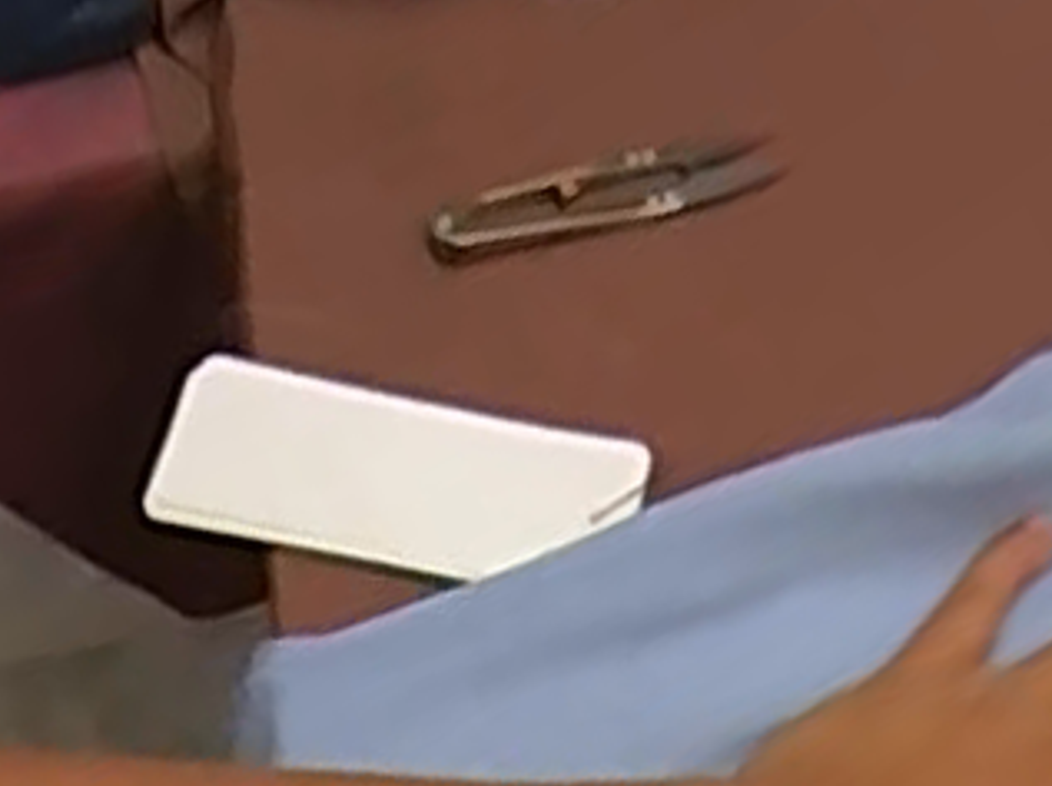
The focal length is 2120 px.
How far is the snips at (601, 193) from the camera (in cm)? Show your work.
Edge pixels: (426, 235), (773, 162)
True span ≈ 10.0 cm
Span in pixels = √((773 − 426)² + (235 − 162)²) = 355 px
Distance from the camera = focal length × true span / span in pixels = 2120 × 10.0 / 355 = 59.7 cm
